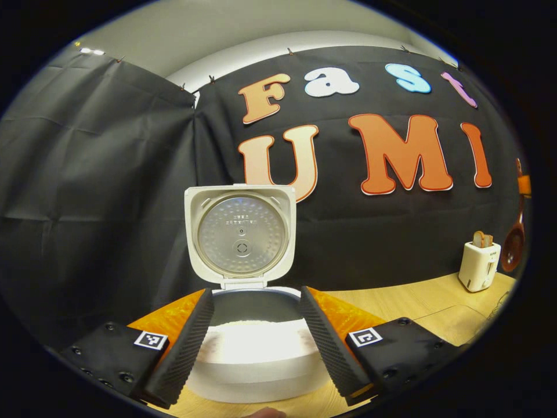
From the lens, point (279, 129) is about 665 millimeters away.
The depth of point (105, 132) is 419 millimeters.
Measured point to point, point (355, 211) and point (115, 212) are 828 millimeters apart.
